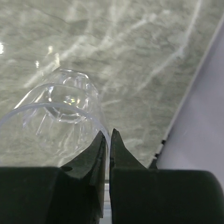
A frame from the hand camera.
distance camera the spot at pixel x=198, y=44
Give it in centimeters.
20.6 cm
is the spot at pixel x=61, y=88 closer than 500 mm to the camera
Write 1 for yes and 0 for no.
1
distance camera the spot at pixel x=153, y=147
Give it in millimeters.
279 mm
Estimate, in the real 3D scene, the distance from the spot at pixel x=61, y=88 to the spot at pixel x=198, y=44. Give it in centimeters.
16.5 cm
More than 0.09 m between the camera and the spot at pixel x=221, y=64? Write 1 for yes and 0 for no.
1
